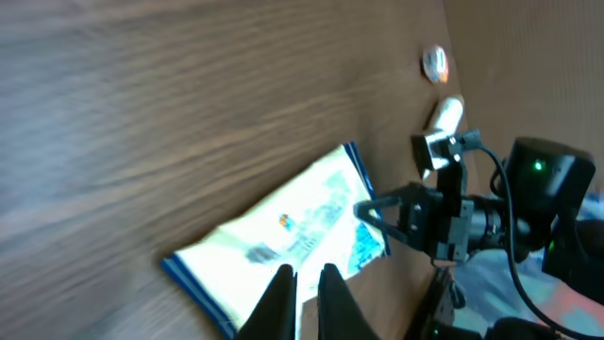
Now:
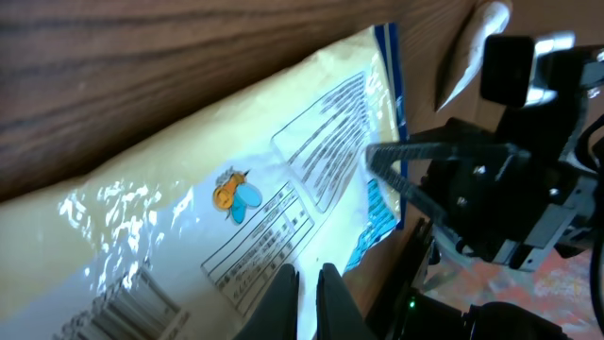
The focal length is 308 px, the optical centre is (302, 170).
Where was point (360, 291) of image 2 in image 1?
[385, 318]
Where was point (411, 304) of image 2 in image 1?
[435, 331]
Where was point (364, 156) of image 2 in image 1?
[352, 210]
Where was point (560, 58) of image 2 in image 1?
[440, 143]
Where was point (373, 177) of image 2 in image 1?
[360, 221]
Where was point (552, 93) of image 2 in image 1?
[445, 159]
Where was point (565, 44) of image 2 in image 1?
[442, 136]
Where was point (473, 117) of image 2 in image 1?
[474, 178]
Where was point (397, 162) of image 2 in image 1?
[372, 211]
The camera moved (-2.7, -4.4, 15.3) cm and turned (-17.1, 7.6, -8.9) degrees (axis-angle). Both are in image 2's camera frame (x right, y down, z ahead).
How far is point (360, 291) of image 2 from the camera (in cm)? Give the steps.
Same point in image 1: (385, 318)
Lens distortion: small
Without the rotation = (385, 318) rotated by (17.1, -7.6, 8.9) degrees = (322, 221)
Disparity in y = 221 - 291 = -70 px
Pixels from centre = 221 - 170 = 51 px
Depth = (focal length * move down - pixels from centre * move ahead) / disparity = (308 * (-4.4) - 51 * 15.3) / (-70) = (-1355.2 - 780.3) / (-70) = -2135.5 / (-70) = 30.5 cm
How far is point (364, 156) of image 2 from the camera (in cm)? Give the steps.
Same point in image 1: (352, 210)
Lens distortion: small
Without the rotation = (352, 210) rotated by (17.1, -7.6, 8.9) degrees = (311, 122)
Disparity in x = 311 - 364 = -53 px
Pixels from centre = 311 - 302 = 9 px
Depth = (focal length * move right - pixels from centre * move ahead) / disparity = (308 * (-2.7) - 9 * 15.3) / (-53) = (-831.6 - 137.7) / (-53) = -969.3 / (-53) = 18.3 cm
